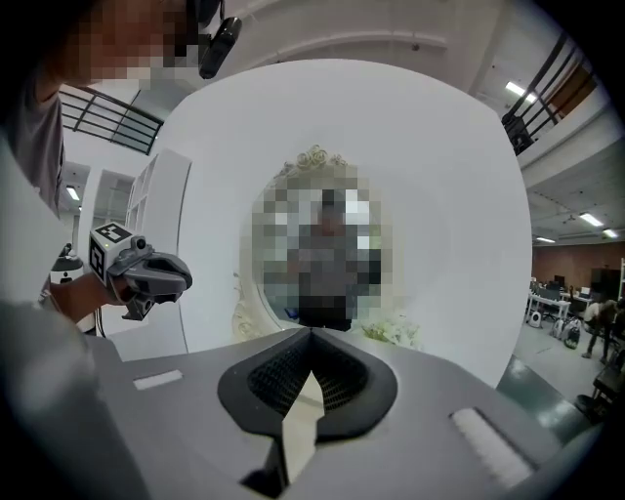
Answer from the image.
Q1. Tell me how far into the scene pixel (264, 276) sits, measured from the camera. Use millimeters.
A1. 549 millimeters, roughly.

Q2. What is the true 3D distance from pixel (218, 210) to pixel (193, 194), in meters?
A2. About 0.319 meters.

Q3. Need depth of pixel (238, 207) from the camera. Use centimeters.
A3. It's roughly 57.0 centimeters from the lens.

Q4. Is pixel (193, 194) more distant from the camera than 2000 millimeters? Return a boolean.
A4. False

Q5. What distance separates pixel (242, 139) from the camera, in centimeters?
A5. I'd say 59.0 centimeters.

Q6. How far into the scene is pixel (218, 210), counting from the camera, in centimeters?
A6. Maybe 61.4 centimeters.

